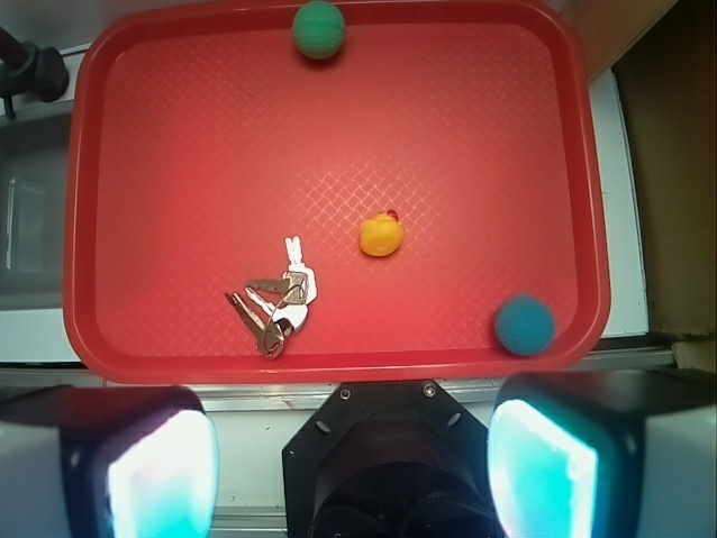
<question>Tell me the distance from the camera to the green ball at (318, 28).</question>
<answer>around 11.0in</answer>
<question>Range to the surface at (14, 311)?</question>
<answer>around 11.5in</answer>
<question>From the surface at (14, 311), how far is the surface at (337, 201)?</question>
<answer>around 12.0in</answer>
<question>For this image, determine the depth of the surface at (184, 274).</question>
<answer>around 11.2in</answer>
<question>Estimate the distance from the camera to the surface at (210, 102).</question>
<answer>around 11.7in</answer>
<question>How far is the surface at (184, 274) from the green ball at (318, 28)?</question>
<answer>around 8.6in</answer>
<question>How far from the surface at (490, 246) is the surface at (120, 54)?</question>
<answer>around 14.1in</answer>
